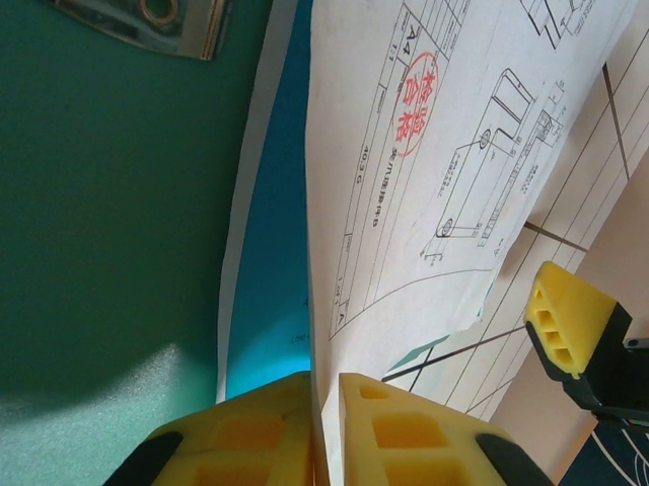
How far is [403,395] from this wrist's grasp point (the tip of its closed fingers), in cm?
2.2

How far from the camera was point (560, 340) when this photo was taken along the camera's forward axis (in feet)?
0.747

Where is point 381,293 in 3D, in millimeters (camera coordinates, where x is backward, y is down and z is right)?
(-148, 18, 22)

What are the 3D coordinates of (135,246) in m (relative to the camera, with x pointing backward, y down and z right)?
(-0.077, 0.000, -0.036)

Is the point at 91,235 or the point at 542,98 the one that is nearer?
the point at 91,235

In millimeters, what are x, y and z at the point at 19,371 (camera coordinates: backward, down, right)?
(-72, 23, -55)

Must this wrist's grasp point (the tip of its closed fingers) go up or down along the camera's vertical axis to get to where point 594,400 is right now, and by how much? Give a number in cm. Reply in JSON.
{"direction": "down", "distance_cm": 5.3}

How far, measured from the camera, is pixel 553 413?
594mm

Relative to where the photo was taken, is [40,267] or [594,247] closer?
[40,267]

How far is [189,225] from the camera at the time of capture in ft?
0.274

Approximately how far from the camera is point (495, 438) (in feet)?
0.203

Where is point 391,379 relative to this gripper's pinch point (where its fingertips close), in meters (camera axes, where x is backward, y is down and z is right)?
(-0.120, 0.037, 0.036)

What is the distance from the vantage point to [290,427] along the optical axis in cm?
6.6

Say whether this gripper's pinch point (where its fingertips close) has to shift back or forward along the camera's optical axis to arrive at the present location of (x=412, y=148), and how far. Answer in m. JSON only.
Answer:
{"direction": "forward", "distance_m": 0.026}

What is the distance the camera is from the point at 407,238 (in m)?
0.144

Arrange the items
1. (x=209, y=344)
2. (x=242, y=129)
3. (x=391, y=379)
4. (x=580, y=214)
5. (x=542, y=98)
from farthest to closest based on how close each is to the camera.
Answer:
1. (x=580, y=214)
2. (x=391, y=379)
3. (x=542, y=98)
4. (x=209, y=344)
5. (x=242, y=129)

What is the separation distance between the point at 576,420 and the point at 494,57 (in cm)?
62.9

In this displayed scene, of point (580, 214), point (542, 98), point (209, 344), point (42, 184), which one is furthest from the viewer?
point (580, 214)

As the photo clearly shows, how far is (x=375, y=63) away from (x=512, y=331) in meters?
0.377

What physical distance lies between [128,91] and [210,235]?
0.034 m

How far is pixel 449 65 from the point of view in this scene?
0.115m

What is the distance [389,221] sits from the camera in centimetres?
12.9

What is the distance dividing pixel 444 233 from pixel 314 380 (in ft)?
0.344

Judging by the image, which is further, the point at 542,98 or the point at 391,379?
the point at 391,379

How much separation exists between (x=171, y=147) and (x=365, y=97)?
0.046 metres

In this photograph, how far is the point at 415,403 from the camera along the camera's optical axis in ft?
0.241
